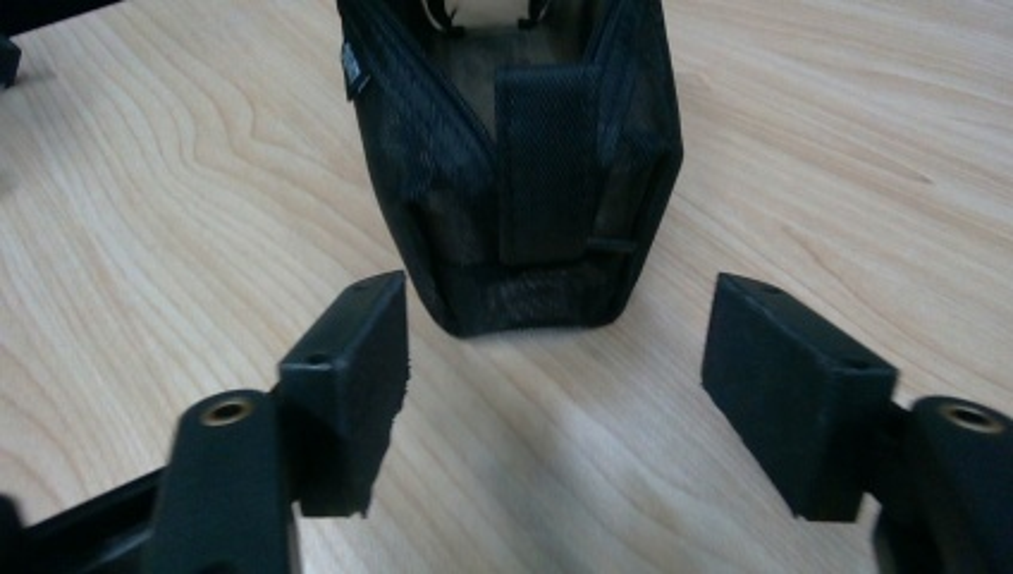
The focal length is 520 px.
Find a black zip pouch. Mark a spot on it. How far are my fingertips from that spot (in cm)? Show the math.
Where the fingertips would meet: pixel (546, 316), depth ≈ 11.2 cm
Black zip pouch: pixel (519, 115), depth ≈ 9.1 cm
Forward = object depth − fingertip depth = 9.1 − 11.2 = -2.1 cm
Right of the fingertips ≈ -0.6 cm
Down from the fingertips ≈ -3.6 cm
Distance = √(forward² + right² + down²) = √((-2.1)² + (-0.6)² + (-3.6)²) = 4.2 cm
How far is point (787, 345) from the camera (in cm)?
7.7
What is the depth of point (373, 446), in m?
0.078
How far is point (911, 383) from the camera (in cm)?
13.9
